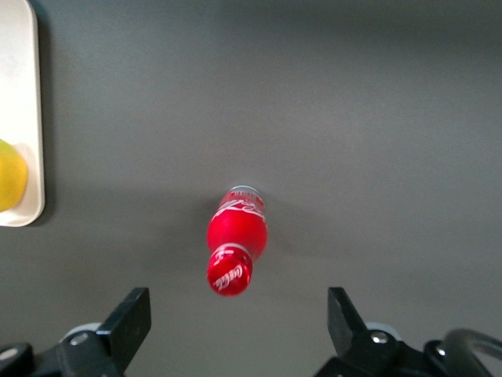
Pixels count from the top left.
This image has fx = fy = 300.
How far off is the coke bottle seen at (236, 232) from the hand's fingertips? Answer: 7 cm
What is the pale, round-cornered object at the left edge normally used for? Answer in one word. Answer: Holding
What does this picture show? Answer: A small red bottle with white lettering lies on a plain grey surface between two black gripper fingers, with a pale tray holding something yellow at the left edge.
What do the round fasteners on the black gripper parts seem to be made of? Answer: They seem to be made of metal.
